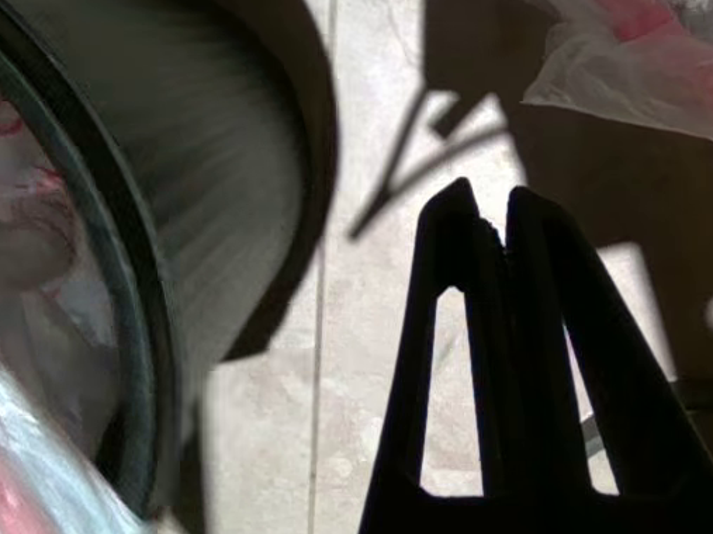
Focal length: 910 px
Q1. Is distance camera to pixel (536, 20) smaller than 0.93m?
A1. Yep.

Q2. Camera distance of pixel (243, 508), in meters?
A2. 0.573m.

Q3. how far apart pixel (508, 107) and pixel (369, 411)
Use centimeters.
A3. 19.7cm.

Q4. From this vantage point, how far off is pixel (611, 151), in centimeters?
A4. 46.2cm.

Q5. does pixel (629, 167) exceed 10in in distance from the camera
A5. Yep.

